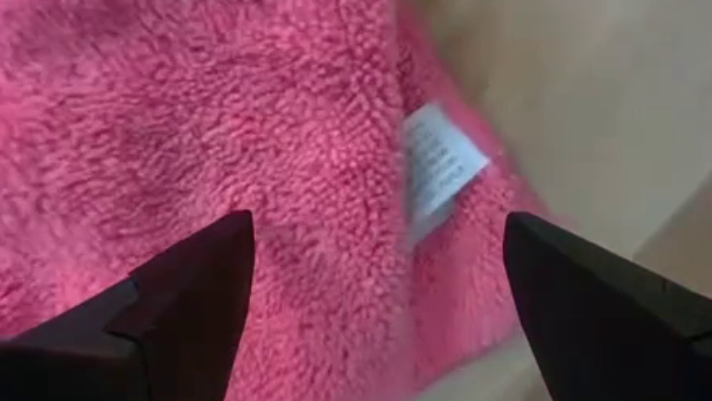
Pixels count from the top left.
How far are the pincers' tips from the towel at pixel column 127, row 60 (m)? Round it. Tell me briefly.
About 0.06 meters straight-line.
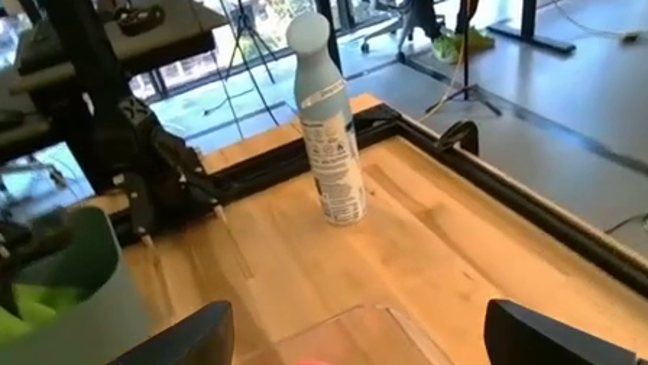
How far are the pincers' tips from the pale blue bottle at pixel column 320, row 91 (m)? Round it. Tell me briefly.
About 0.42 meters straight-line.
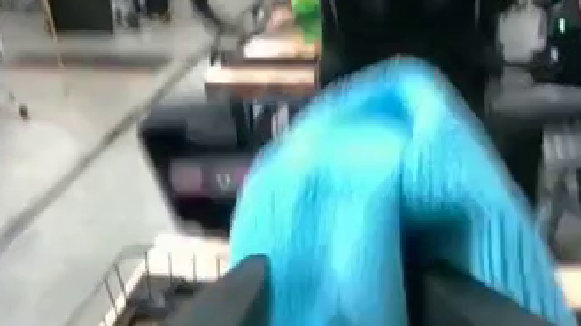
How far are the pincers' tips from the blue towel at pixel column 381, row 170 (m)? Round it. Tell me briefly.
About 0.02 meters straight-line.
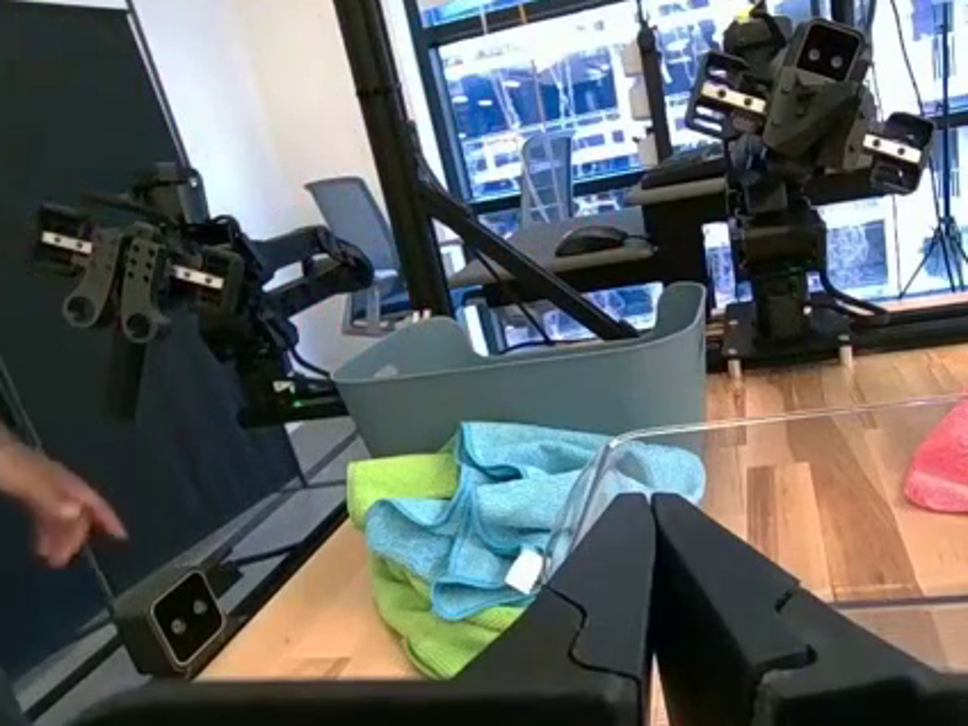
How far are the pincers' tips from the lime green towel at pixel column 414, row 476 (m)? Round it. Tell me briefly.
About 0.41 meters straight-line.
